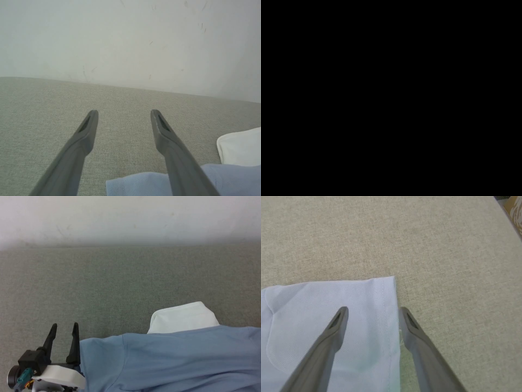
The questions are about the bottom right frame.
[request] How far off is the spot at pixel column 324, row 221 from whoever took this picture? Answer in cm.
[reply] About 15.2 cm.
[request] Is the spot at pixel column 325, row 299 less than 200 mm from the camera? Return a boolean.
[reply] True
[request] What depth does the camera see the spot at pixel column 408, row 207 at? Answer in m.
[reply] About 0.170 m.
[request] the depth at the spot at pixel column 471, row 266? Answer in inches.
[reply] About 6.1 in.
